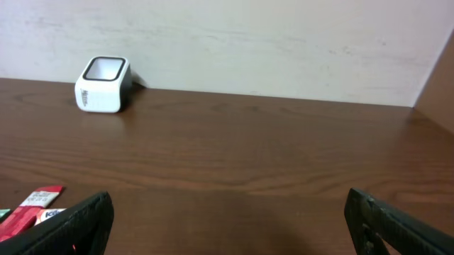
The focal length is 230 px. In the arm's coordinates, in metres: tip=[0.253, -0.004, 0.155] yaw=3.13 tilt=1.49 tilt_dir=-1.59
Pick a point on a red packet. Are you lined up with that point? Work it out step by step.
Red packet: pixel (19, 222)
Where the gripper would land if it went straight down: below the image
Offset right in the image ~ -0.215 m
Offset up in the image ~ 0.099 m
Image right, in the arm's axes = (cos(yaw), sin(yaw)) = (cos(3.13), sin(3.13)) = (-1.000, 0.012)
Image up, in the arm's axes = (-sin(yaw), cos(yaw)) = (-0.012, -1.000)
Move = offset right * image right + offset up * image up = -0.215 * (-1.000, 0.012) + 0.099 * (-0.012, -1.000) = (0.214, -0.102) m
Goal = tip + move = (0.253, -0.004) + (0.214, -0.102) = (0.467, -0.106) m
Distance to move = sqrt(0.214**2 + (-0.102)**2) = 0.237 m
Lined up (within 0.02 m)? 0.237 >= 0.02, so no
